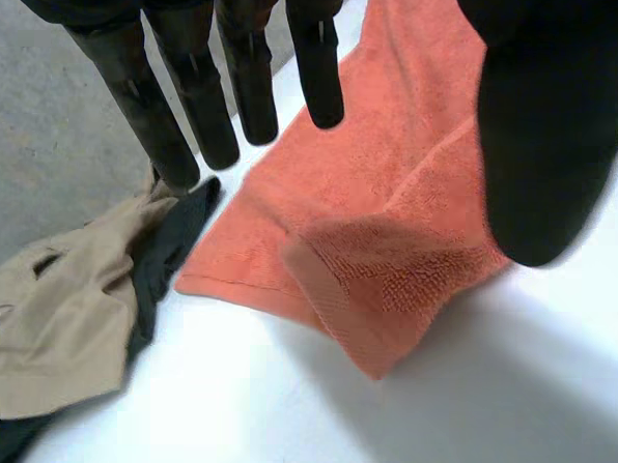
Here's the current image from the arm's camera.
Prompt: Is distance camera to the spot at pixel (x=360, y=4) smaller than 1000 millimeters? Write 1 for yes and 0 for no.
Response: 1

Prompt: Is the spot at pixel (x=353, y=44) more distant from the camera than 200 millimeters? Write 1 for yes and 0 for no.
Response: 1

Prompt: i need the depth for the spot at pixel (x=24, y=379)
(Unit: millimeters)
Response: 335 millimeters

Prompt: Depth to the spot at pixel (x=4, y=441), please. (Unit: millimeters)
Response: 332 millimeters

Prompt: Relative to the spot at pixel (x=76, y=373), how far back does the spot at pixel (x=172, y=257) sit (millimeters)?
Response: 77 millimeters

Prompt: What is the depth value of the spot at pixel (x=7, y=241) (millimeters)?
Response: 601 millimeters

